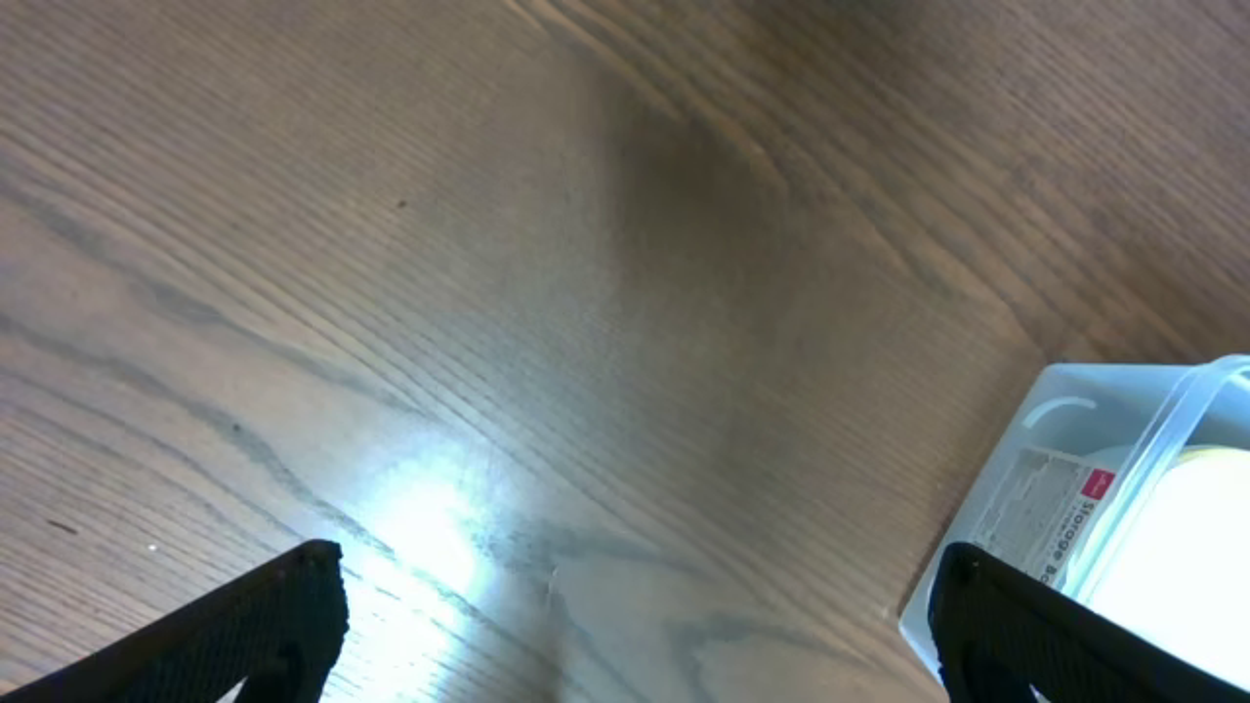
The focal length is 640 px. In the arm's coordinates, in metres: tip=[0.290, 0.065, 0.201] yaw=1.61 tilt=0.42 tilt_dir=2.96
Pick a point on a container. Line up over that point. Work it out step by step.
Container: pixel (1122, 426)
Going straight down, the gripper lands at: (583, 400)
Error right in the image ≈ 0.219 m
Error up in the image ≈ -0.003 m
Image right, in the arm's axes = (cos(yaw), sin(yaw)) = (cos(1.61), sin(1.61)) = (-0.039, 0.999)
Image up, in the arm's axes = (-sin(yaw), cos(yaw)) = (-0.999, -0.039)
Move = error right × image right + error up × image up = 0.219 × (-0.039, 0.999) + (-0.003) × (-0.999, -0.039) = (-0.006, 0.219) m
Goal = tip + move = (0.290, 0.065) + (-0.006, 0.219) = (0.284, 0.284) m
Distance to move = √((-0.006)² + 0.219²) = 0.219 m
Lined up already (within 0.02 m)? 0.219 ≥ 0.02, so no
